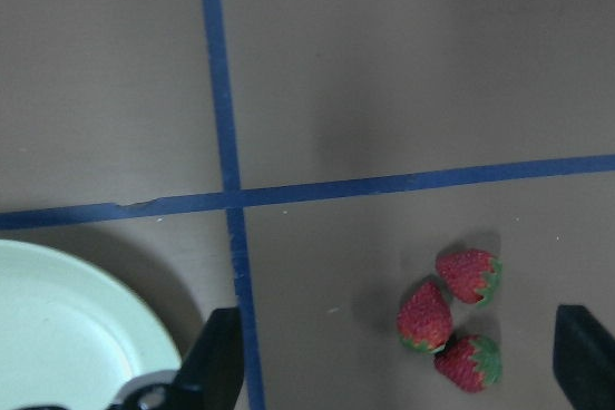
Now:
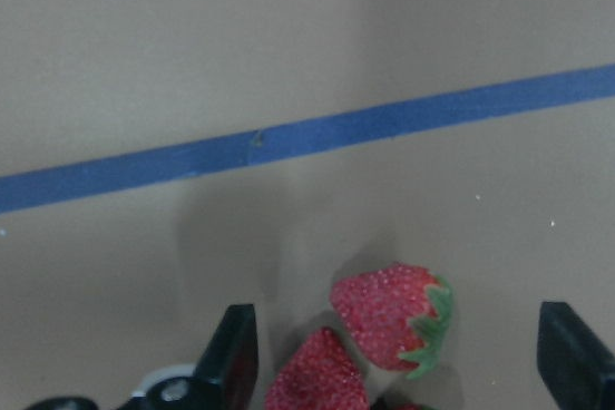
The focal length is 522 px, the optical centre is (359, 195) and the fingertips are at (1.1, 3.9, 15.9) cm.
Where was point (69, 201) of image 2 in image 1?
[319, 200]
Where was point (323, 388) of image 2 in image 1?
[431, 308]
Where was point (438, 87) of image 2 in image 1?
[500, 160]
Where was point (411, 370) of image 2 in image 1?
[478, 300]
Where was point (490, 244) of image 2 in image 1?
[523, 245]
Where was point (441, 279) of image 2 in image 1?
[497, 257]
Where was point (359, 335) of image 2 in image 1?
[452, 281]
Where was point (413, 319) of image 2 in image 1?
[482, 273]
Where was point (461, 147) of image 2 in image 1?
[510, 192]
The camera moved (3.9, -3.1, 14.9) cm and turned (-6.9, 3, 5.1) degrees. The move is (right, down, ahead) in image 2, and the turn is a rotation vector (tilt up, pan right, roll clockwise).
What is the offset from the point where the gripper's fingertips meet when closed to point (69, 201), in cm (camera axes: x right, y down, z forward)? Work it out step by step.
Same point in image 1: (319, 200)
Lens distortion: small
Without the rotation = (319, 200) rotated by (6.9, -3, -5.1) degrees = (289, 142)
Parallax in x = 289 - 69 = 220 px
Pixels from centre = 289 - 359 = -70 px
Depth = (focal length * move right - pixels from centre * move ahead) / parallax = (522 * 3.9 - (-70) * 14.9) / 220 = (2035.8 - (-1043)) / 220 = 3078.8 / 220 = 14.0 cm
Right of the camera = (x - centre x) * depth / focal length = (69 - 359) * 14.0 / 522 = -7.8 cm
Down from the camera = (y - centre y) * depth / focal length = (201 - 195) * 14.0 / 522 = 0.2 cm
From the fingertips = (right, down, depth) - fingertips = (-7.8, 0.2, 14.0) - (1.1, 3.9, 15.9) = (-8.9, -3.7, -1.9) cm
Between the fingers? no
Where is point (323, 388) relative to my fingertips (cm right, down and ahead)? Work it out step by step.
Same point in image 1: (431, 308)
Lens distortion: small
Without the rotation = (431, 308) rotated by (6.9, -3, -5.1) degrees = (409, 238)
Parallax in y = 238 - 388 = -150 px
Pixels from centre = 238 - 195 = 43 px
Depth = (focal length * move down - pixels from centre * move ahead) / parallax = (522 * (-3.1) - 43 * 14.9) / (-150) = (-1618.2 - 640.7) / (-150) = -2258.9 / (-150) = 15.1 cm
Right of the camera = (x - centre x) * depth / focal length = (323 - 359) * 15.1 / 522 = -1.0 cm
Down from the camera = (y - centre y) * depth / focal length = (388 - 195) * 15.1 / 522 = 5.6 cm
From the fingertips = (right, down, depth) - fingertips = (-1.0, 5.6, 15.1) - (1.1, 3.9, 15.9) = (-2.1, 1.7, -0.8) cm
Between the fingers? maybe
